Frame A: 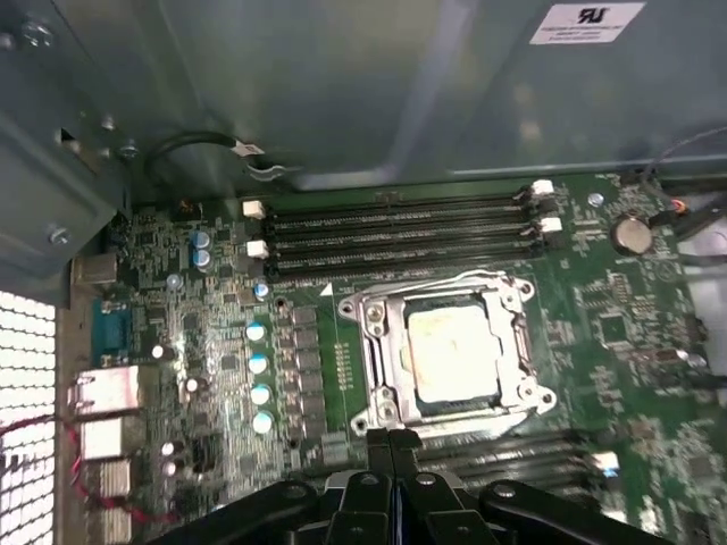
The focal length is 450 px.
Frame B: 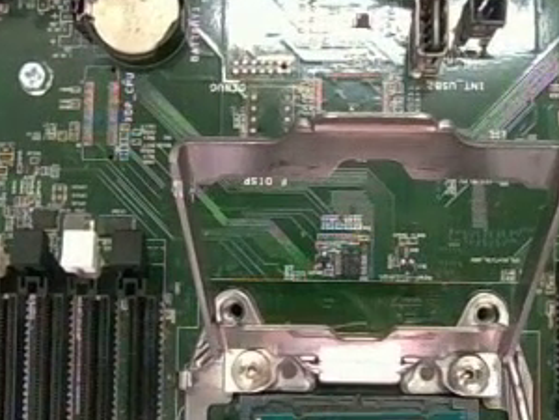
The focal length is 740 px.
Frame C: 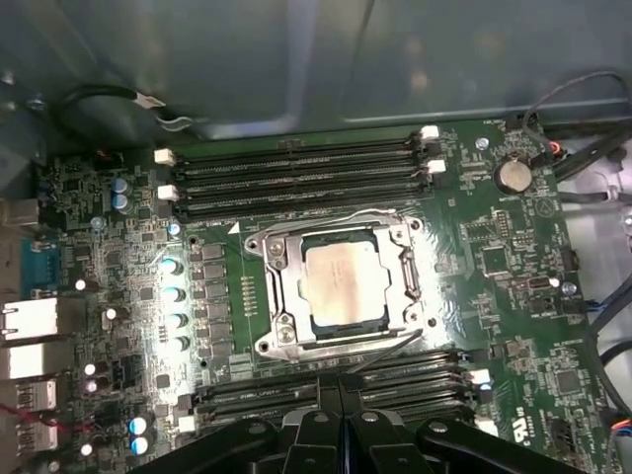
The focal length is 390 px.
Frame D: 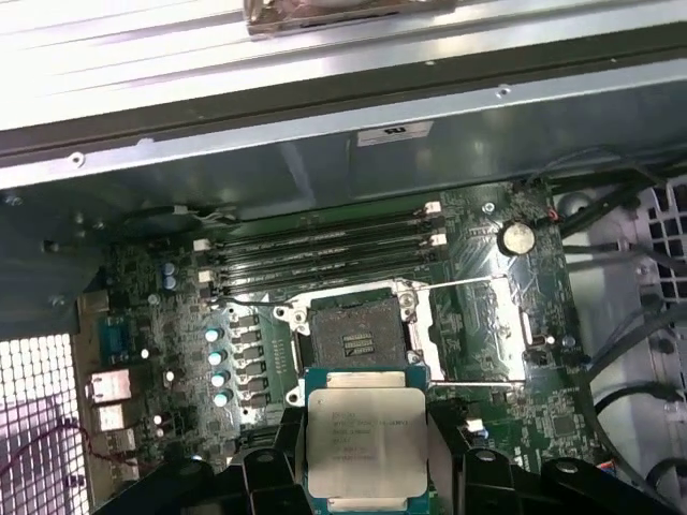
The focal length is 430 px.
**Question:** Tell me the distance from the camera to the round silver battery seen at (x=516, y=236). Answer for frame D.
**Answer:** approximately 27.4 centimeters

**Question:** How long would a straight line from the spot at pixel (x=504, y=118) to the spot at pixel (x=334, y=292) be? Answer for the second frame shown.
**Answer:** approximately 5.4 centimeters

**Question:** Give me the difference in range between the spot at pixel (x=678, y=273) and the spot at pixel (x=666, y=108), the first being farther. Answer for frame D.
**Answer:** approximately 8.8 centimeters

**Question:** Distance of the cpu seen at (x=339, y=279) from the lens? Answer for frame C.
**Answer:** approximately 21.1 centimeters

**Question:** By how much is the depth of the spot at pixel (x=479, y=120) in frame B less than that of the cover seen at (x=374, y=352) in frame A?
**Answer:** 5.1 centimeters

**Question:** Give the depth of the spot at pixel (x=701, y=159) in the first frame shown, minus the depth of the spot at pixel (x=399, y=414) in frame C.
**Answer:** 5.1 centimeters

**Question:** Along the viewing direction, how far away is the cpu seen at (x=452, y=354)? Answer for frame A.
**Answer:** approximately 21.6 centimeters

